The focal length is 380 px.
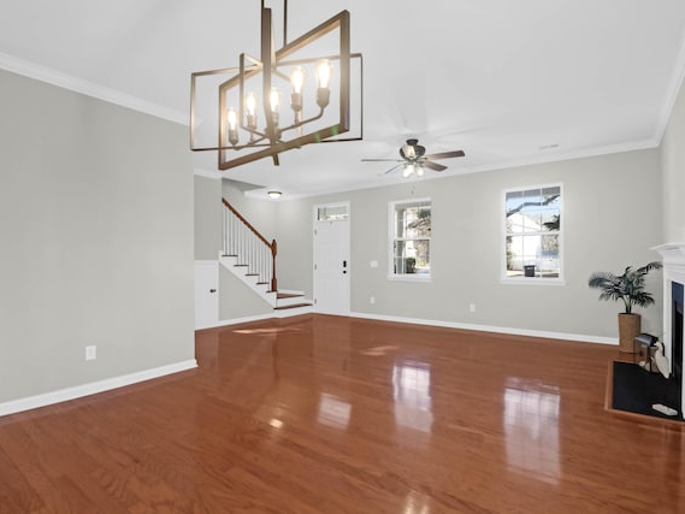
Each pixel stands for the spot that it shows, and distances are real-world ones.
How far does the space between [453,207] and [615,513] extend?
5.28 meters

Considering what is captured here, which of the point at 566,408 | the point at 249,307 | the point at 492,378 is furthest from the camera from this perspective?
the point at 249,307

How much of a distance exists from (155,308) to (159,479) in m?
2.20

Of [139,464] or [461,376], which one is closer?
[139,464]

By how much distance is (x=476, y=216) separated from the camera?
20.7 feet

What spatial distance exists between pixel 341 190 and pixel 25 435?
20.9ft

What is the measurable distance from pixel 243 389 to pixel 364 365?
1.41 m

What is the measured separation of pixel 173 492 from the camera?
2.03 m

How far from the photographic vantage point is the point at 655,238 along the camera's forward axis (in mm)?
4872

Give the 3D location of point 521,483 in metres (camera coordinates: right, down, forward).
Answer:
(0.99, 1.24, 2.03)

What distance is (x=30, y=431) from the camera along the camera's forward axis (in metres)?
2.80

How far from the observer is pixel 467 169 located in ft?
20.9

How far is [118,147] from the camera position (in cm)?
376

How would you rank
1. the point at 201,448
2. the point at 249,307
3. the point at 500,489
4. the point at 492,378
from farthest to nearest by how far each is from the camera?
the point at 249,307 → the point at 492,378 → the point at 201,448 → the point at 500,489

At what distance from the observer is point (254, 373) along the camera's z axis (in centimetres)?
409

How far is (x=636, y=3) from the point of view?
2.29 meters

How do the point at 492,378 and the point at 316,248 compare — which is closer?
the point at 492,378

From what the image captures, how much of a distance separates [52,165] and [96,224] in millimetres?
588

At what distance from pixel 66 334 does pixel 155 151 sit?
195cm

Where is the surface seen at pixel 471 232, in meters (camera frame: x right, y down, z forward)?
(2.21, -0.41, 6.35)

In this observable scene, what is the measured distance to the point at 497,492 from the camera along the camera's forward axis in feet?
6.42

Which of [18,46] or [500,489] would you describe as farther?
[18,46]

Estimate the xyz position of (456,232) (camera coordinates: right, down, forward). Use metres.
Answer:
(2.01, -0.42, 6.51)
